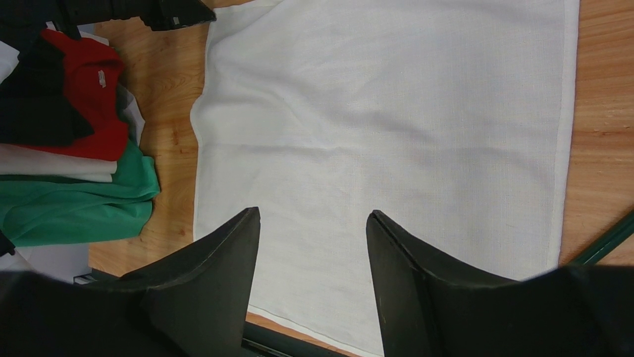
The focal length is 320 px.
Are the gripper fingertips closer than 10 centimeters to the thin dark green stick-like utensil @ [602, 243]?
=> no
